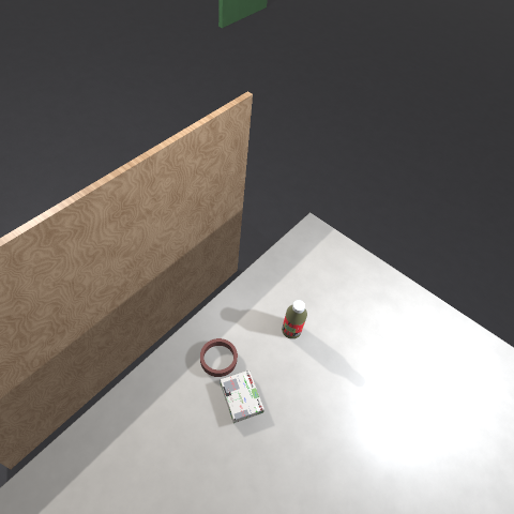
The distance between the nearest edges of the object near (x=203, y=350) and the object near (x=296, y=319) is 13.8 centimetres.
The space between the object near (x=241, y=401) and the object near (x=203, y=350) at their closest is 1.4 centimetres.
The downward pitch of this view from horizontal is 53 deg.
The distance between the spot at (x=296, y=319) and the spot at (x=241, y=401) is 23.5 centimetres.
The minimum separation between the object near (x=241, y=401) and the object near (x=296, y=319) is 14.4 centimetres.
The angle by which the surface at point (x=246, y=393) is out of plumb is 90 deg.
